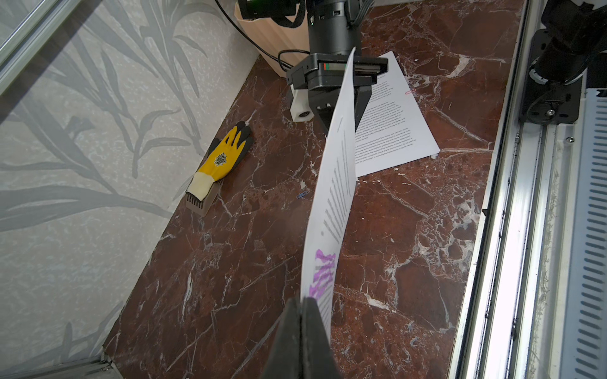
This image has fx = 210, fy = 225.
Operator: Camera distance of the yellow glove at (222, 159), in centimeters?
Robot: It's roughly 60.2 cm from the lens.
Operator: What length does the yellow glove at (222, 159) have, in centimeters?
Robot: Estimated 23.1 cm.
